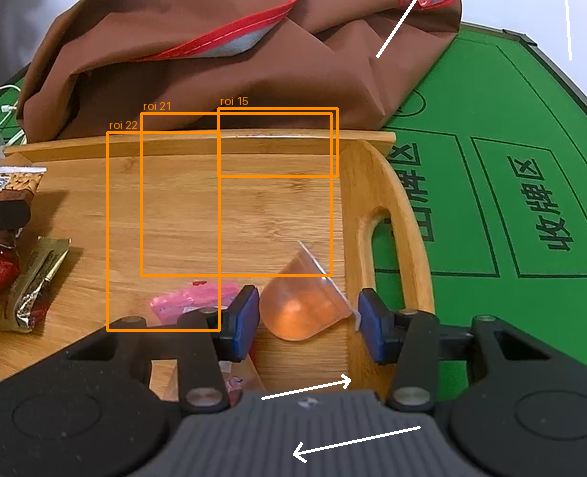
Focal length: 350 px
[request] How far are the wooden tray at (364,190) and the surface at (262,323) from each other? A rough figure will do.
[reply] 4 inches
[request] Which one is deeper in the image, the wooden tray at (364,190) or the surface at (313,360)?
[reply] the wooden tray at (364,190)
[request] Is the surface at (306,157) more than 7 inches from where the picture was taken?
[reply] yes
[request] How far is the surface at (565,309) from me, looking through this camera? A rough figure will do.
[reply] 7 inches
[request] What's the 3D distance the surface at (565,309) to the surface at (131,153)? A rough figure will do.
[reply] 14 inches
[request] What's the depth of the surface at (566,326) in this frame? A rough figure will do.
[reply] 7 inches
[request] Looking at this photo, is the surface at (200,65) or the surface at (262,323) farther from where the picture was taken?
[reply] the surface at (200,65)
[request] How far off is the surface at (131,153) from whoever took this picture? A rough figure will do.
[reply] 11 inches
